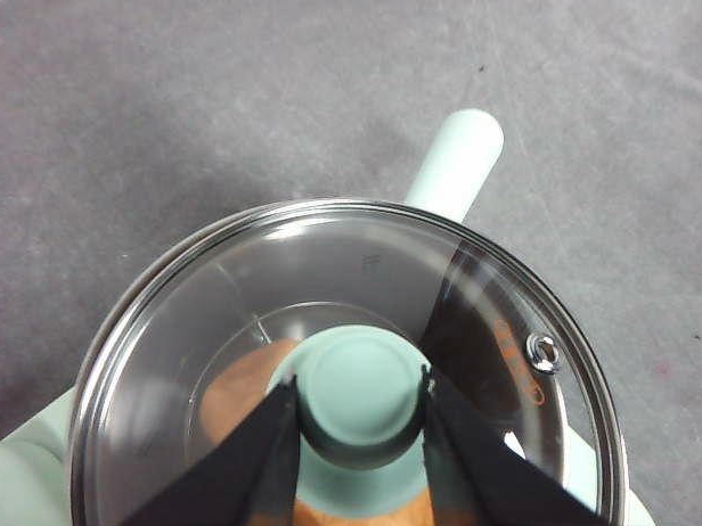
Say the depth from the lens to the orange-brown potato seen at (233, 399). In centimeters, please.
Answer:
17.2cm.
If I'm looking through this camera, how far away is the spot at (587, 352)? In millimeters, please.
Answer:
160mm.
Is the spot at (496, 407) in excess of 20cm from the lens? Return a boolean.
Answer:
False
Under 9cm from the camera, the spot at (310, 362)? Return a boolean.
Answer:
False
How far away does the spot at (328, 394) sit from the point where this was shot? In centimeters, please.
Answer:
10.9cm.
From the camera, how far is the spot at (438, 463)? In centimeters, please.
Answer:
10.2cm.
